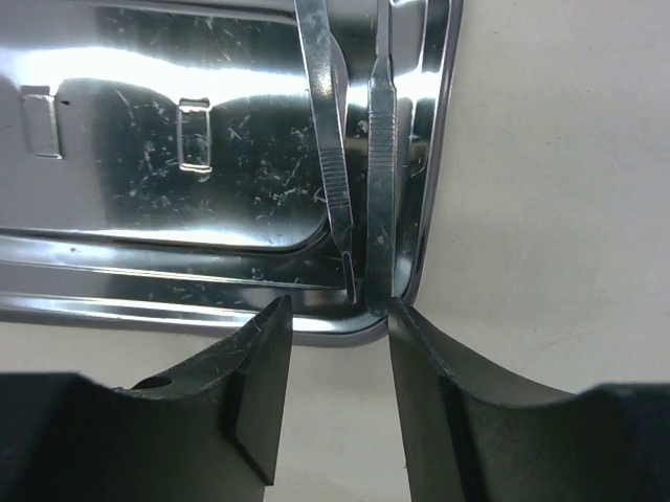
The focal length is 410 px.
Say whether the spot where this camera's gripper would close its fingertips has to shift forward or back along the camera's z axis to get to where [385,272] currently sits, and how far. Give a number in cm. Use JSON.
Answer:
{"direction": "forward", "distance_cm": 2.5}

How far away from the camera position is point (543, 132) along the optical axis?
0.16 m

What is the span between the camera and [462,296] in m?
0.18

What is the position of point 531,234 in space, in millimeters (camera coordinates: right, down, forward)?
(79, -10, 172)

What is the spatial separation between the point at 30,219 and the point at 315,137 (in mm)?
125

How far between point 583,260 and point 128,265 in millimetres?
196

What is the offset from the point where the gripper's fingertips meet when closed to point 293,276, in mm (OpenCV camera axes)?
(-20, -10, 28)

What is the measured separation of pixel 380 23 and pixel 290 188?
69mm

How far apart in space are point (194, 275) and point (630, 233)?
186mm

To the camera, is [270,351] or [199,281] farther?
[199,281]

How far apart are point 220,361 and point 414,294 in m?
0.11

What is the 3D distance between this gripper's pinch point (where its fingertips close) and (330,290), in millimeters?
30

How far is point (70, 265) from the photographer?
0.18 m

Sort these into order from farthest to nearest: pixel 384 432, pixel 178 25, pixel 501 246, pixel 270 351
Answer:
pixel 384 432
pixel 501 246
pixel 178 25
pixel 270 351

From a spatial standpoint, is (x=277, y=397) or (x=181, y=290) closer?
(x=277, y=397)

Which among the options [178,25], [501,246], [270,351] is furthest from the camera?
[501,246]

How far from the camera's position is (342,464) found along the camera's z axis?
0.699 feet

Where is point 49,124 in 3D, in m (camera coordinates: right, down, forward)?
(-0.114, -0.052, 0.158)

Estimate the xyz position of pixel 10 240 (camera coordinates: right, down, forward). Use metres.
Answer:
(-0.142, -0.008, 0.174)

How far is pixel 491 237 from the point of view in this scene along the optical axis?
17.3 centimetres

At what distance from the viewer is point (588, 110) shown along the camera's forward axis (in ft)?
0.51

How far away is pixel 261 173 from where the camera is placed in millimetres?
164

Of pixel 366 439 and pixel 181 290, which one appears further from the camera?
pixel 366 439

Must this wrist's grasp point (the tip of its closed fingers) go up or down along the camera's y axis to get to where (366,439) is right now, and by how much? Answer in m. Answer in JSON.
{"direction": "down", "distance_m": 0.074}

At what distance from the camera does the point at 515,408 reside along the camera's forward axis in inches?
1.72

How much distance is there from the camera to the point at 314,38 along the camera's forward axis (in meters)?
0.15

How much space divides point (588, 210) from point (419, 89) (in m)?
0.09
